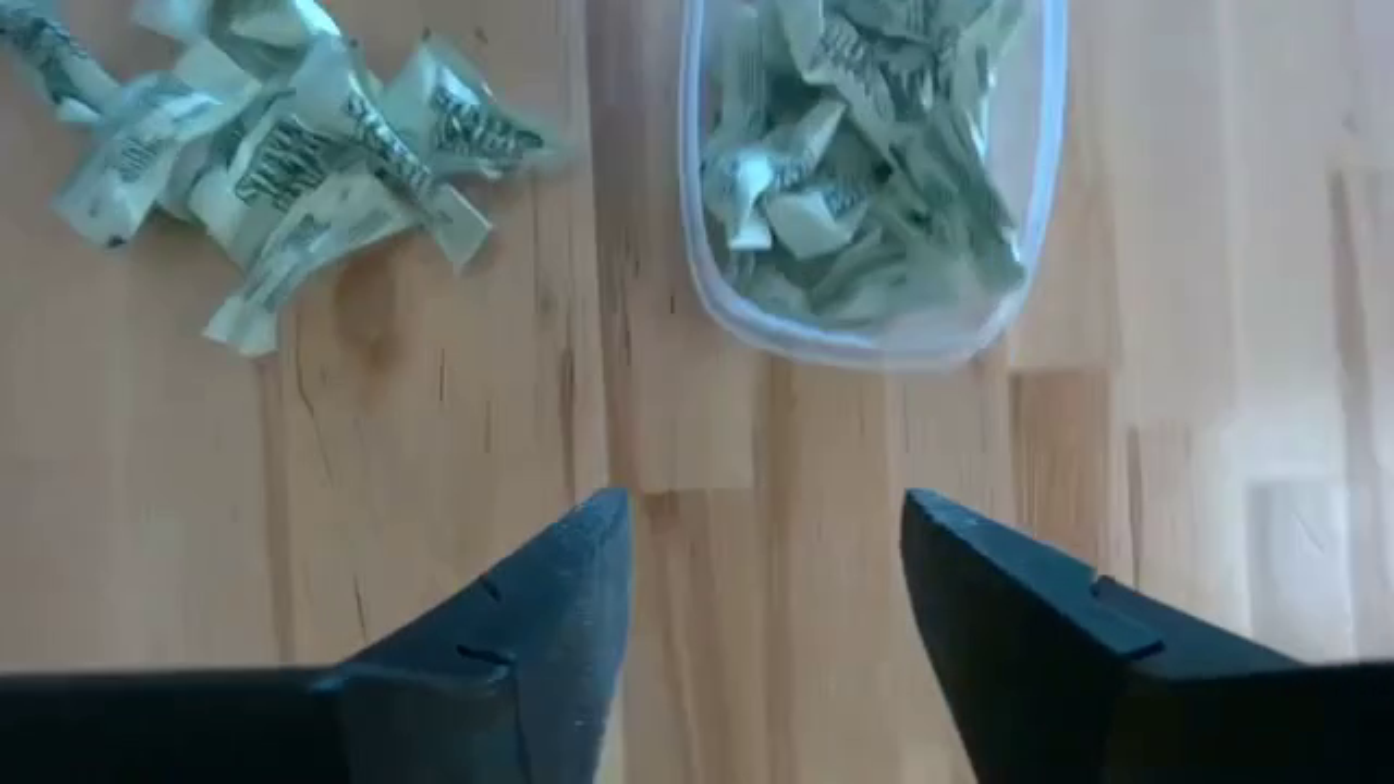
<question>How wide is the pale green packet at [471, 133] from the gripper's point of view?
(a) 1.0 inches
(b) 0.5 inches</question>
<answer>a</answer>
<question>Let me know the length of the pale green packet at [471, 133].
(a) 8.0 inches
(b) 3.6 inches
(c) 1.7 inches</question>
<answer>c</answer>
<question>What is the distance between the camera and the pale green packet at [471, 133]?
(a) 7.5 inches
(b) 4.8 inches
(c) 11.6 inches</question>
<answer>a</answer>
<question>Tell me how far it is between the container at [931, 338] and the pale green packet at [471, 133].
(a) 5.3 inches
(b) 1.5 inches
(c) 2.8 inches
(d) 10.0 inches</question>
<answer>a</answer>
